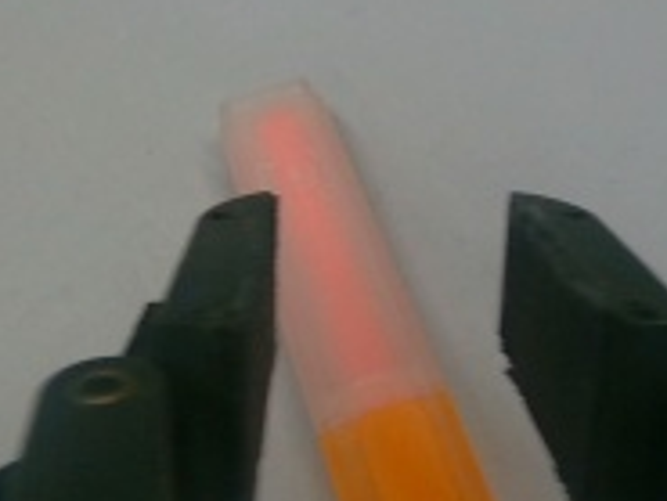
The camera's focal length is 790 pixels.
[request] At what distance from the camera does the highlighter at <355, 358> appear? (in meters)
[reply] 0.153 m
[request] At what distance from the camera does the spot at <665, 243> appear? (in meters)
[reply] 0.177 m
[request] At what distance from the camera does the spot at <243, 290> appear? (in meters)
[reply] 0.080 m
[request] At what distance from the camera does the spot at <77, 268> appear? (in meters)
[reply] 0.180 m
